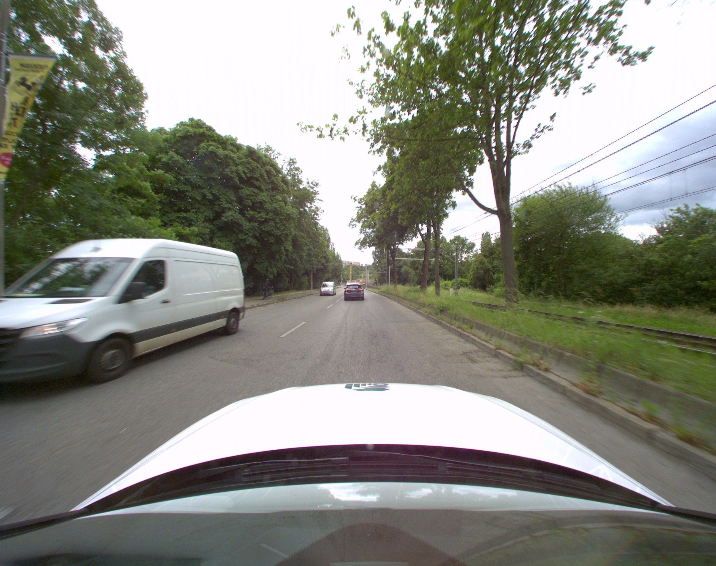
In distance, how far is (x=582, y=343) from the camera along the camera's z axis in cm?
428

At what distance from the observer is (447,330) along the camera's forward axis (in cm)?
833

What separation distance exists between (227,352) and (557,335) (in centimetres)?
694

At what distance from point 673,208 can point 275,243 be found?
27.7 metres

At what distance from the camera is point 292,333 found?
8126 mm

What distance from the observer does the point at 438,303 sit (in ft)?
38.7

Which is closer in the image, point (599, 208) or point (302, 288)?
point (599, 208)

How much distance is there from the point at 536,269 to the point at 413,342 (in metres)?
25.4

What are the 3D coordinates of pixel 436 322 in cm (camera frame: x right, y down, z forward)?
(271, 151, 986)

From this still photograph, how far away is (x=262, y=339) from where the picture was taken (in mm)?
7370

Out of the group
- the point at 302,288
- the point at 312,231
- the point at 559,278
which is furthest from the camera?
the point at 302,288

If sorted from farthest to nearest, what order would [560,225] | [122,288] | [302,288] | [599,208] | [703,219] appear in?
[302,288] > [560,225] > [599,208] > [703,219] > [122,288]

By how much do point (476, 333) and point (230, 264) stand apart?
7.48 metres

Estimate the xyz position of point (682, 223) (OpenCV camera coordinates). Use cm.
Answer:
(1720, -309, 1443)

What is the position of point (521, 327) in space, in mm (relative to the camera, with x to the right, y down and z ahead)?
(3313, 940, 5594)

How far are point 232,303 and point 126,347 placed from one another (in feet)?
11.9

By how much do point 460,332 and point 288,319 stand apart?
7.03m

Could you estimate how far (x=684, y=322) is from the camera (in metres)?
13.1

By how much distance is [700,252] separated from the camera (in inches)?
533

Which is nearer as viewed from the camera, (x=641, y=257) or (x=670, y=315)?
(x=670, y=315)

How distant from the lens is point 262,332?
857 centimetres

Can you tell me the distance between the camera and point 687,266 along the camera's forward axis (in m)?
14.5
